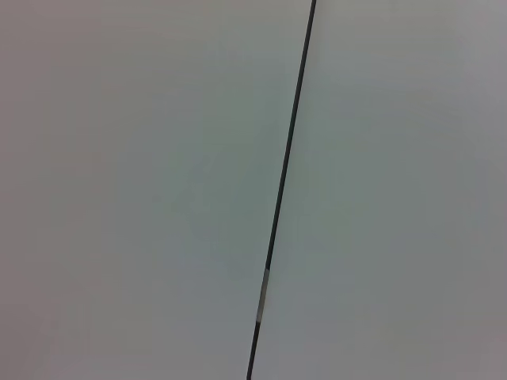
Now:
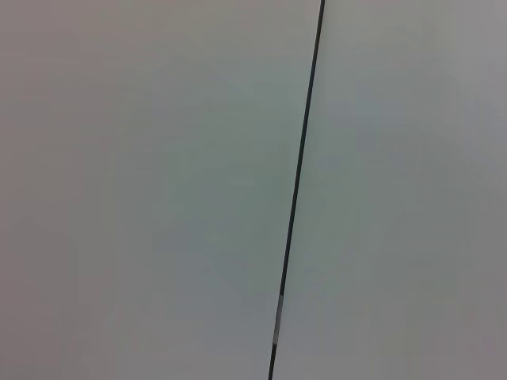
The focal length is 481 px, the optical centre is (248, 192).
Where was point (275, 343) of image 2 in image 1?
[259, 321]
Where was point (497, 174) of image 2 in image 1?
out of view
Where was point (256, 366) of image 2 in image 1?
[237, 344]
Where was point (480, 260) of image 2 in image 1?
[491, 233]
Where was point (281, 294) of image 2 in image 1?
[267, 268]
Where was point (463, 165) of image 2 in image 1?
[478, 126]
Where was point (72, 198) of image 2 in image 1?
[28, 149]
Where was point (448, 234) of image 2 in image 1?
[457, 204]
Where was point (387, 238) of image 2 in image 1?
[389, 206]
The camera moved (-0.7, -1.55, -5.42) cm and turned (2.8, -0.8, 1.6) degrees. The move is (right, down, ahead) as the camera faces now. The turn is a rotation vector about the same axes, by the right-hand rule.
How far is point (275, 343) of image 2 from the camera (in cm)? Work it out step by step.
In image 1: (259, 321)
Lens distortion: small
Without the rotation = (259, 321) rotated by (-2.8, 0.8, -1.6) degrees = (270, 346)
Disparity in x = 270 − 275 = -5 px, too small to triangulate
Estimated depth ≈ 44.7 cm
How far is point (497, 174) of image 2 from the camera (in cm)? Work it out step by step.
In image 1: out of view, so can't triangulate
Estimated depth ≈ 46.4 cm
